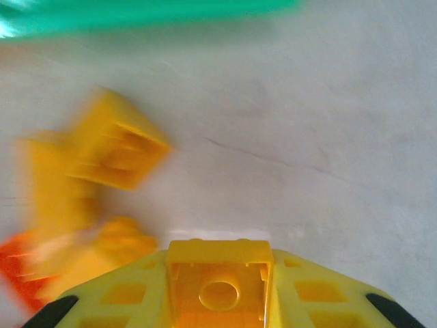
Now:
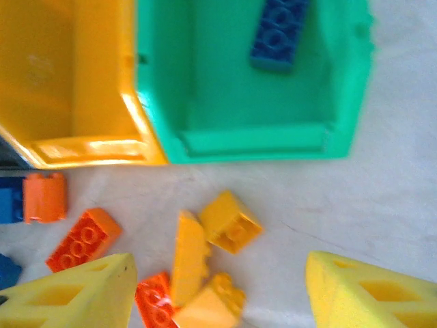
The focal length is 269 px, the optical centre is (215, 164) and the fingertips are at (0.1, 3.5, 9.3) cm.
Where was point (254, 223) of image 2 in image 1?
[153, 140]
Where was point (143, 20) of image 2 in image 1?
out of view
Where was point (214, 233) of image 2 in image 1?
[83, 162]
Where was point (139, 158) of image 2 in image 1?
out of view
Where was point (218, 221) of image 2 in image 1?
[89, 143]
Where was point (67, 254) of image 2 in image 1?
out of view
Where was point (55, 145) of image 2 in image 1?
out of view
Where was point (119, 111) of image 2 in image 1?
out of view
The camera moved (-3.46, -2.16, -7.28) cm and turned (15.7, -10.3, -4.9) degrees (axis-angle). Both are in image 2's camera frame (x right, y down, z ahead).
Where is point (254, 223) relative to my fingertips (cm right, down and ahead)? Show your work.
Same point in image 1: (153, 140)
Lens distortion: small
Corrected for the turn = (153, 140) rotated by (-15.7, 10.3, 4.9) degrees = (201, 211)
Parallax in x = 201 - 254 = -53 px
Pixels from centre = 201 - 215 = -14 px
Depth = (focal length * move right - pixels from centre * move ahead) / parallax = (269 * (-3.46) - (-14) * (-7.28)) / (-53) = (-930.74 - 101.92) / (-53) = -1032.66 / (-53) = 19.5 cm
Right of the camera = (x - centre x) * depth / focal length = (254 - 215) * 19.5 / 269 = 2.8 cm
Down from the camera = (y - centre y) * depth / focal length = (223 - 164) * 19.5 / 269 = 4.3 cm
Offset = (right, down, depth) - fingertips = (2.8, 4.3, 19.5) - (0.1, 3.5, 9.3) = (2.7, 0.8, 10.2) cm
Would closing now pinch that exact spot? no
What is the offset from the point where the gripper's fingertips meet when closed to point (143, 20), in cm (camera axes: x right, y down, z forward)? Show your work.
Same point in image 1: out of view, so can't triangulate
Depth by eye: about 15.1 cm
Right of the camera = (x - centre x) * depth / focal length = (143 - 215) * 15.1 / 269 = -4.0 cm
Down from the camera = (y - centre y) * depth / focal length = (20 - 164) * 15.1 / 269 = -8.1 cm
Offset = (right, down, depth) - fingertips = (-4.0, -8.1, 15.1) - (0.1, 3.5, 9.3) = (-4.1, -11.6, 5.8) cm
Would closing now pinch that exact spot? no
